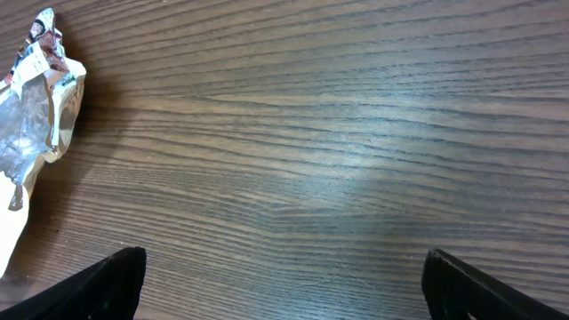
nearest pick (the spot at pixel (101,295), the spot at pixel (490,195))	The spot at pixel (101,295)
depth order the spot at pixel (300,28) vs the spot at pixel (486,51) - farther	The spot at pixel (300,28)
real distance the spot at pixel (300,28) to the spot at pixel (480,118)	12.4 centimetres
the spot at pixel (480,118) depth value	16.2 centimetres
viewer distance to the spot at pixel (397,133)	17.4 centimetres
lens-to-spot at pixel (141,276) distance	9.6 centimetres
